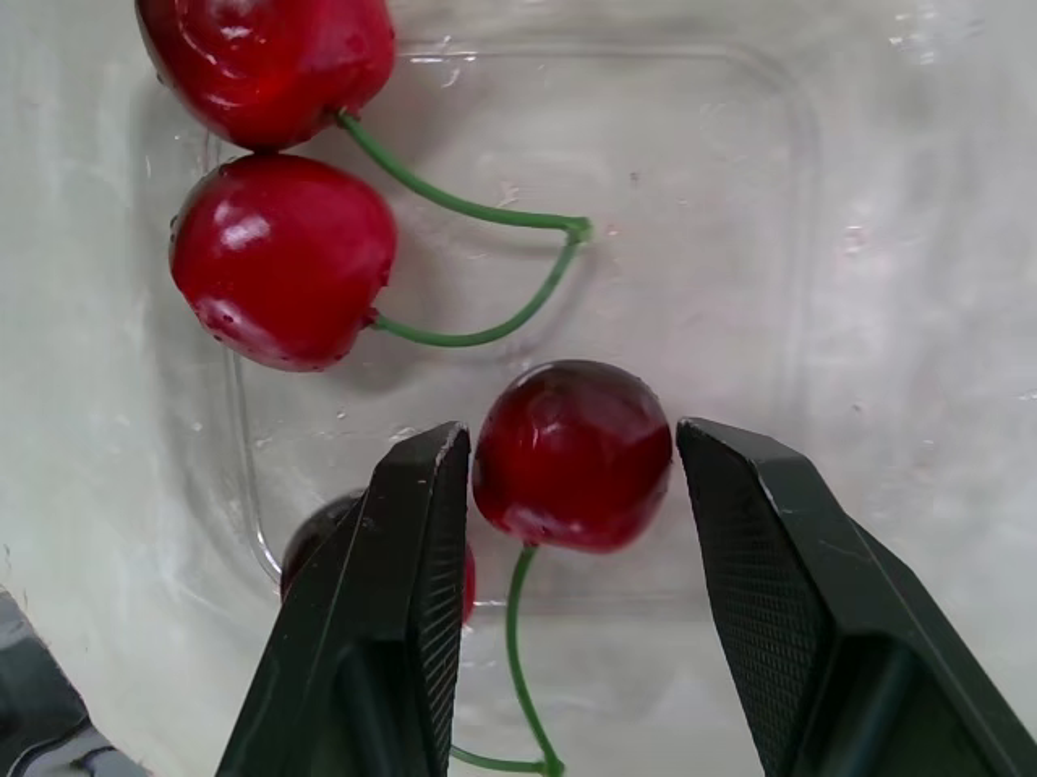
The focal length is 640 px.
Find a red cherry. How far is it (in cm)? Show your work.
Pixel: (282, 250)
Edge pixels: (179, 218), (374, 296)
Size in pixels = √((374 - 179)² + (296 - 218)²) = 210 px
True size ≈ 3.0 cm
Distance from the camera = focal length · true size / size in pixels = 640 · 3.0 / 210 = 9.1 cm
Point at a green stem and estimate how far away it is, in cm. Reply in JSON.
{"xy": [516, 575], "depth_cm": 12.0}
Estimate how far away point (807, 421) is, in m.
0.116
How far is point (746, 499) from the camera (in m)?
0.081
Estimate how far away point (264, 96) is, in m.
0.086
